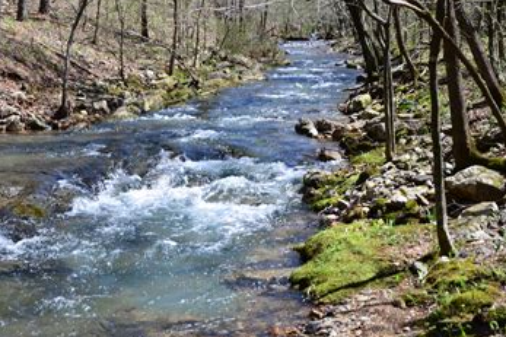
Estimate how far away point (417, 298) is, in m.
5.613
